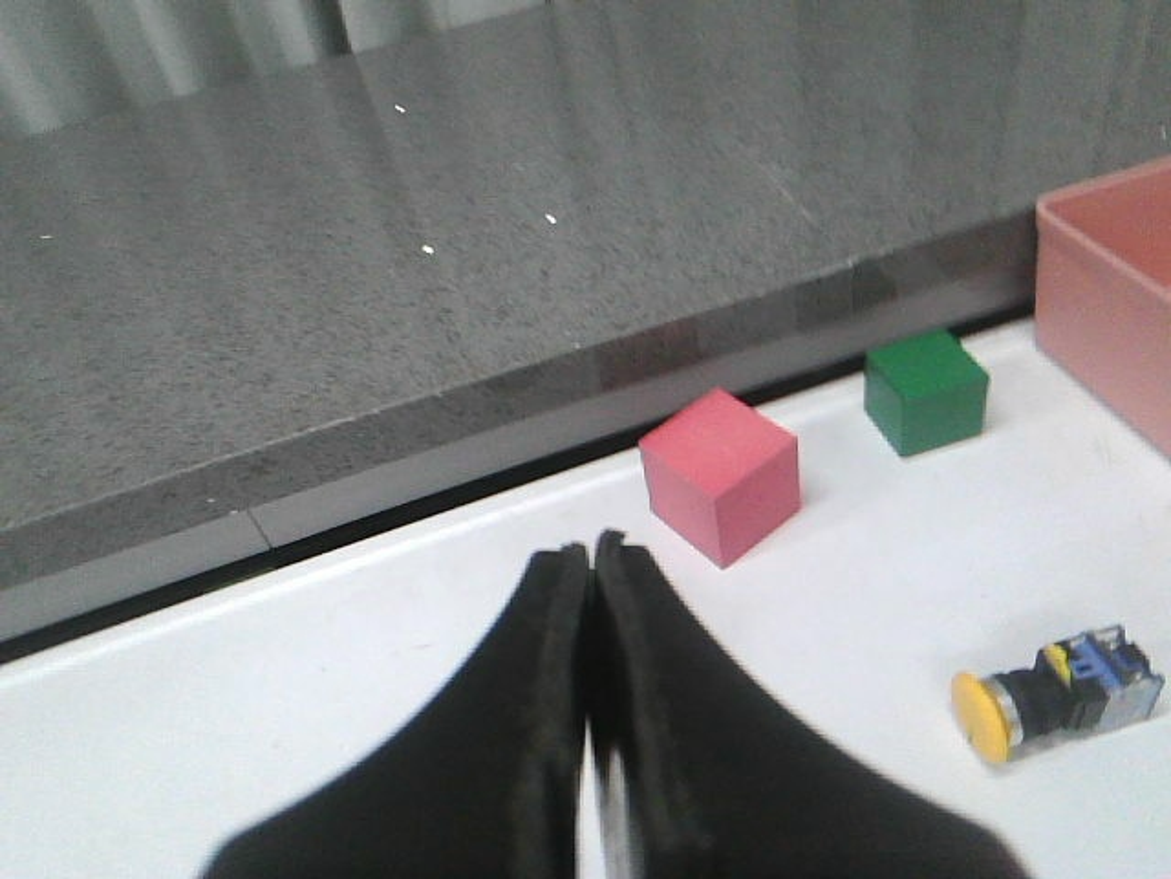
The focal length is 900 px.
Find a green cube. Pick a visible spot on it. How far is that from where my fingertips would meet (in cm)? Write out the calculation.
Where the fingertips would meet: pixel (583, 659), depth ~ 11.6 cm
Green cube: pixel (924, 383), depth ~ 49.3 cm
Ahead = object depth - fingertip depth = 49.3 - 11.6 = 37.7 cm
Right of the fingertips ~ 18.5 cm
Down from the fingertips ~ -4.3 cm
Total distance = sqrt(ahead**2 + right**2 + down**2) = sqrt(37.7**2 + 18.5**2 + (-4.3)**2) = 42.2 cm
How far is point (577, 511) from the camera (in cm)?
53.6
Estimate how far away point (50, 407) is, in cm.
54.5
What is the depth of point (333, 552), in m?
0.549
